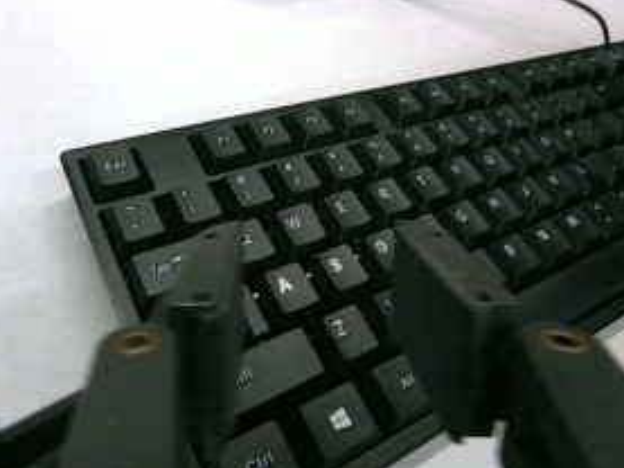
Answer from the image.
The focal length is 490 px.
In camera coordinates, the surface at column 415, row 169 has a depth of 0.188 meters.
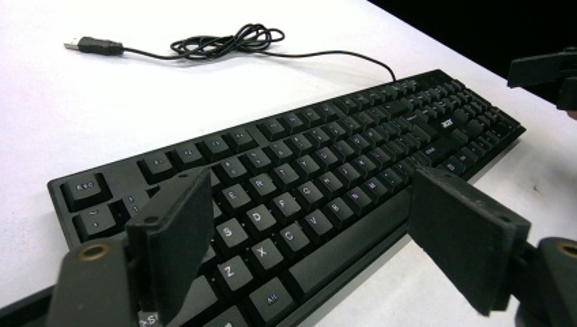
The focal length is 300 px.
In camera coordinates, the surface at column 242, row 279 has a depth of 0.140 meters.
